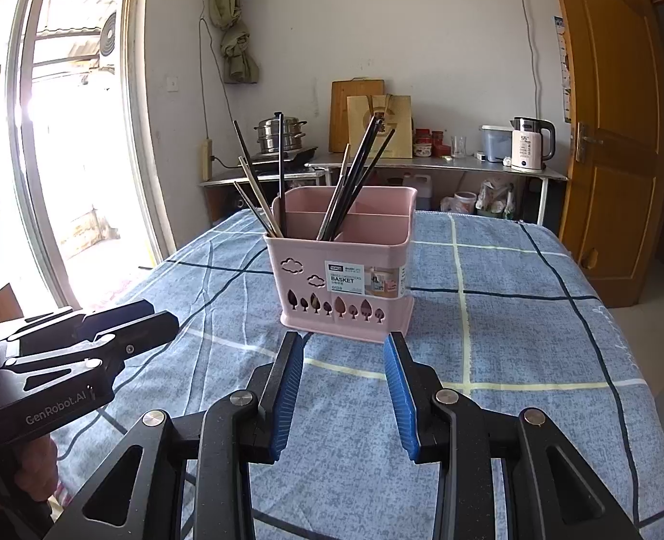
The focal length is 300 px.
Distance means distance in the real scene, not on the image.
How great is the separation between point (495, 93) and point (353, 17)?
0.912 m

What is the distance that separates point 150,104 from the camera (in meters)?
1.067

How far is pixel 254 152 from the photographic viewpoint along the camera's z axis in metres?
1.804

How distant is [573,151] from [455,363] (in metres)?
1.273

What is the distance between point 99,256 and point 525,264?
12.034 ft

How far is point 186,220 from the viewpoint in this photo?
57.18 inches

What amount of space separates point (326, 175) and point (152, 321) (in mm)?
1255

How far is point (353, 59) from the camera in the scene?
1.383m

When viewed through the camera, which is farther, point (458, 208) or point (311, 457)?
point (458, 208)

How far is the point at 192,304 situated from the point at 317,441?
0.901ft

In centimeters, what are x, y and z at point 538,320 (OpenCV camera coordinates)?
(24.1, 6.0, 28.3)

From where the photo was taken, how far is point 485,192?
1.339m

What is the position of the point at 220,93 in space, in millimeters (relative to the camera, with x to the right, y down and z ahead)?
(-673, -1048, 1459)

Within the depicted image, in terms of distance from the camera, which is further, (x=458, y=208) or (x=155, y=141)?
(x=458, y=208)

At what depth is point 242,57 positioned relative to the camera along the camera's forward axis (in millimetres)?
1448

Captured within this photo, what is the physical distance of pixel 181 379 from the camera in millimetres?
265

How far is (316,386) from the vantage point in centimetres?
25.4

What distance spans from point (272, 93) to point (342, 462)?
192.7cm

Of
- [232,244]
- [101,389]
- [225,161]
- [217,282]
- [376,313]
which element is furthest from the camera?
[225,161]

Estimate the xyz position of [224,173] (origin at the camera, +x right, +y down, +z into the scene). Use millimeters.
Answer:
(-619, -547, 1558)

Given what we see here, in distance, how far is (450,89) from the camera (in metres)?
1.300

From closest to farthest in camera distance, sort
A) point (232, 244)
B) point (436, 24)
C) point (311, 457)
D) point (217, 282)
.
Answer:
point (311, 457), point (217, 282), point (232, 244), point (436, 24)

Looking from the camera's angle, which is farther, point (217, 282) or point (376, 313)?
point (217, 282)
